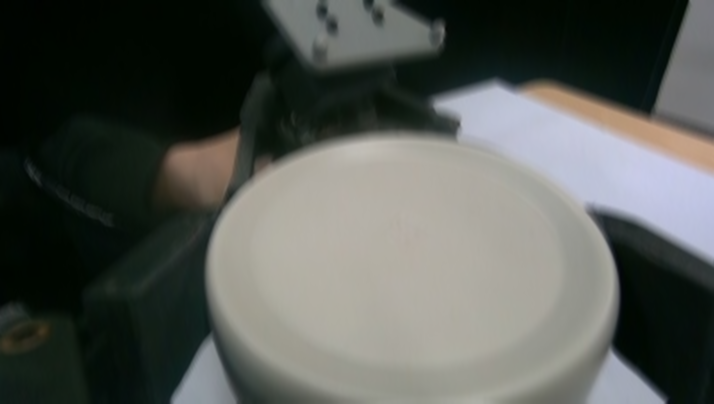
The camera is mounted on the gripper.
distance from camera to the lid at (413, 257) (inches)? about 2.8 inches
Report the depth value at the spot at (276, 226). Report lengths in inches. about 3.1 inches
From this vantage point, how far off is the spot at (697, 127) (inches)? about 63.8 inches
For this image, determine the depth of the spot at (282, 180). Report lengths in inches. about 3.5 inches
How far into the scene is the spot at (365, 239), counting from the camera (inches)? about 3.0 inches
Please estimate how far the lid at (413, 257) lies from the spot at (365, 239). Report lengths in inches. about 0.4 inches
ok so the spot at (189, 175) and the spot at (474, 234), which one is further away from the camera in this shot the spot at (189, 175)
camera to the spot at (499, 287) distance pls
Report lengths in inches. about 2.6 inches
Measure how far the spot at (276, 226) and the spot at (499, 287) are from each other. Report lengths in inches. about 1.7 inches
